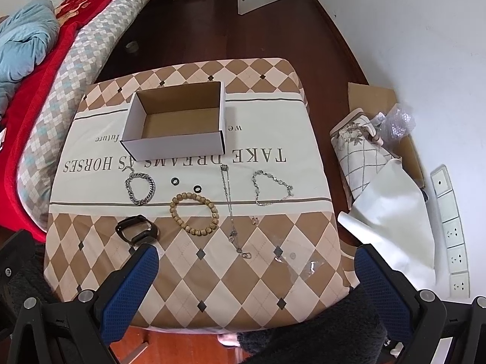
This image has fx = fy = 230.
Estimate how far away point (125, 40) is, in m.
1.318
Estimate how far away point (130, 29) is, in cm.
138.8
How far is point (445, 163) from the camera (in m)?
0.587
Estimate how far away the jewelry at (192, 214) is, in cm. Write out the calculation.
Actual span: about 6.4 cm
Opposite edges: (181, 227), (208, 199)
Apparent span = sqrt((208 - 181)^2 + (227 - 199)^2) = 39 px
Depth = focal length * actual span / apparent span = 230 * 6.4 / 39 = 37.7 cm
